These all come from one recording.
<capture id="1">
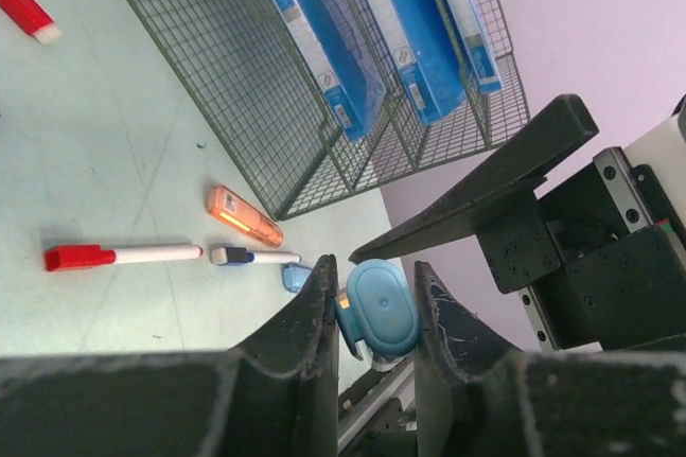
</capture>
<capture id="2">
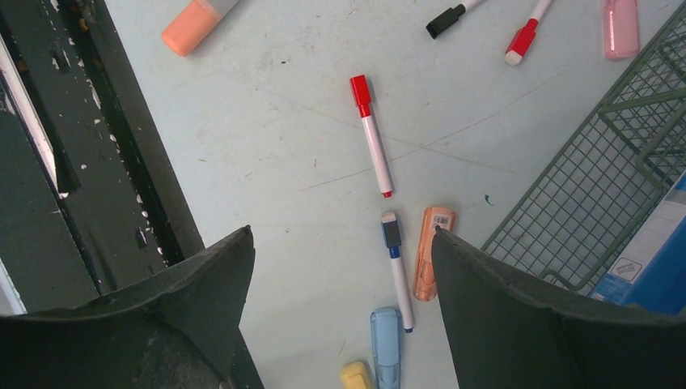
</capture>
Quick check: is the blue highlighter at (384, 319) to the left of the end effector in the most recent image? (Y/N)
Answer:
N
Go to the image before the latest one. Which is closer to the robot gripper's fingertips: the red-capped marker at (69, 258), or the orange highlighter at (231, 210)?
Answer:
red-capped marker
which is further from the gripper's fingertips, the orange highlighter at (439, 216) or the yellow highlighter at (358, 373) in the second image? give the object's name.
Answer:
yellow highlighter
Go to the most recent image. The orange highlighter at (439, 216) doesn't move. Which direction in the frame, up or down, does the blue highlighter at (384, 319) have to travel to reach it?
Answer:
up
